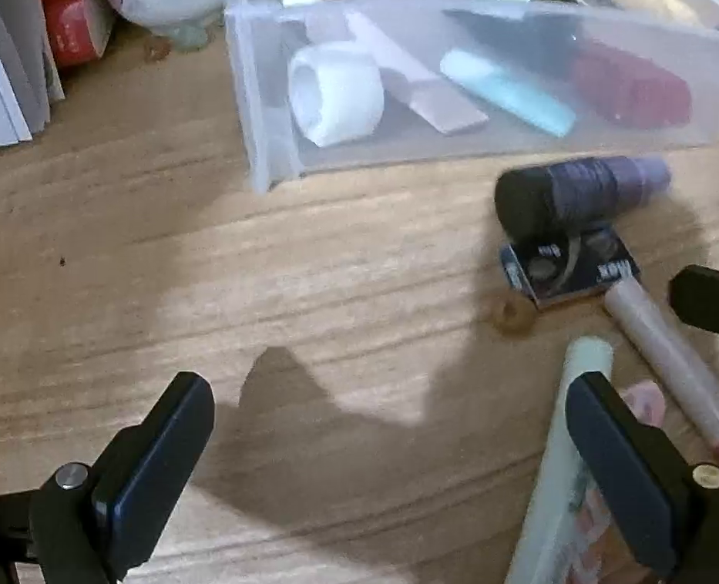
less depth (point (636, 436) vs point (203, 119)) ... point (636, 436)
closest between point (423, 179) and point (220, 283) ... point (220, 283)
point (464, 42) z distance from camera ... 14.0 centimeters
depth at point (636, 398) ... 12.5 centimeters
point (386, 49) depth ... 13.8 centimeters
